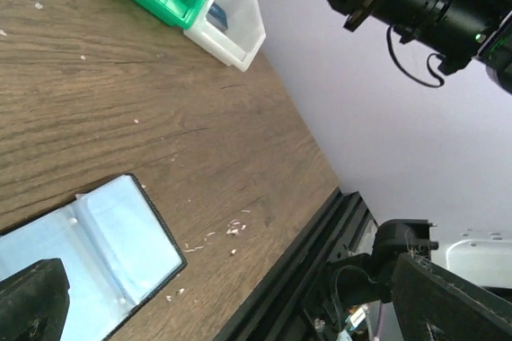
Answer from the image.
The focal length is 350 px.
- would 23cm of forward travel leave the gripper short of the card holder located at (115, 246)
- no
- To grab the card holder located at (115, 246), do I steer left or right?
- left
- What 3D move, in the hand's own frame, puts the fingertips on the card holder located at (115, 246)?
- 9.1cm left; 11.7cm down; 15.2cm forward
